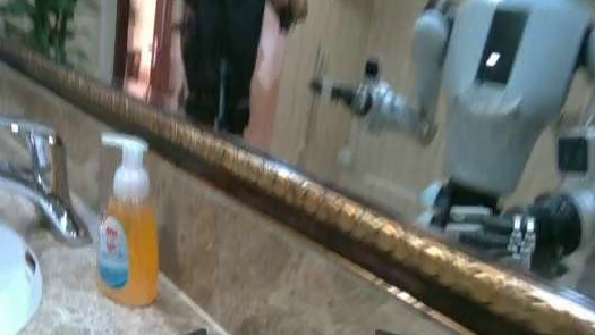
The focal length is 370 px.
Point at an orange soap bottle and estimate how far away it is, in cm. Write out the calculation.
Location: (127, 231)
Edges: (102, 220), (154, 220)
Size in the image = 154 - 102 = 52 px
True size ≈ 6.7 cm
Distance from the camera = focal length * true size / size in the image = 370 * 6.7 / 52 = 47.7 cm
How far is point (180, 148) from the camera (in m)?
0.526
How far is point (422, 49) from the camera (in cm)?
104.6
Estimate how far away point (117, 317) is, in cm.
45.9
